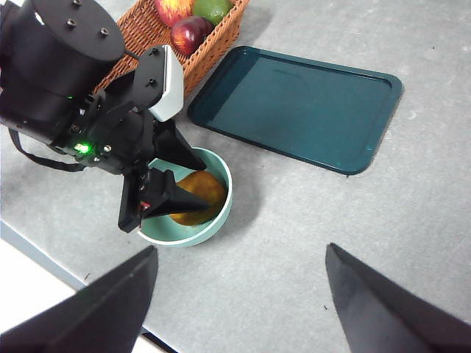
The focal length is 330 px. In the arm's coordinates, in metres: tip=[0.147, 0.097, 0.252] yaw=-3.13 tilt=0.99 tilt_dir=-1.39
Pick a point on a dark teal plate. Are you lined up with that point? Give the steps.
Dark teal plate: at (294, 102)
Going straight down, the gripper lands at: (303, 345)
Offset right in the picture ≈ 0.018 m, ignoring height (the point only appears left of the landing spot because of the viewpoint)
Offset up in the picture ≈ 0.298 m
Picture right, in the arm's axes = (cos(yaw), sin(yaw)) = (cos(-3.13), sin(-3.13)) = (-1.000, -0.012)
Picture up, in the arm's axes = (-sin(yaw), cos(yaw)) = (0.012, -1.000)
Move = offset right × picture right + offset up × picture up = 0.018 × (-1.000, -0.012) + 0.298 × (0.012, -1.000) = (-0.014, -0.298) m
Goal = tip + move = (0.147, 0.097) + (-0.014, -0.298) = (0.133, -0.201) m
Length of the move = √((-0.014)² + (-0.298)²) = 0.298 m
Lined up (within 0.02 m)? 0.298 ≥ 0.02, so no
